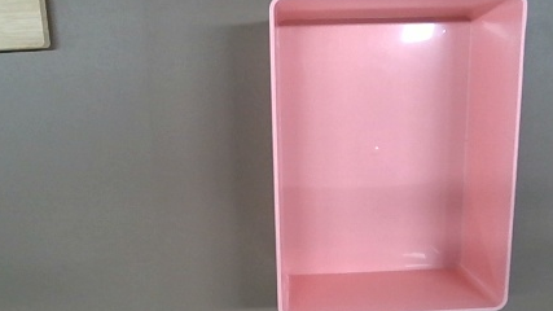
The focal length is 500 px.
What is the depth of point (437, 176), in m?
0.598
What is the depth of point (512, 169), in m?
0.498
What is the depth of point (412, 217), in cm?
60.7
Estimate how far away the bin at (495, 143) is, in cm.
53.3
